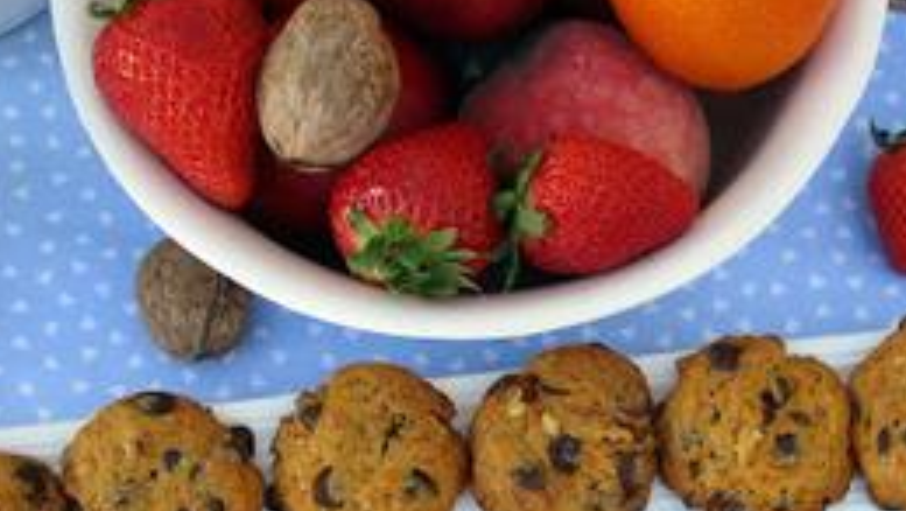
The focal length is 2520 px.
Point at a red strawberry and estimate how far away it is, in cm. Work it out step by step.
Pixel: (592, 208)
Edges: (501, 211), (697, 201)
Size in pixels = √((697 - 501)² + (211 - 201)²) = 196 px
Actual size ≈ 4.6 cm
Depth = focal length × actual size / size in pixels = 2520 × 4.6 / 196 = 59.1 cm
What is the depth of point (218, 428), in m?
0.641
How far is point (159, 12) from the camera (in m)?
0.578
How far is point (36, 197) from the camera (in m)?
0.696
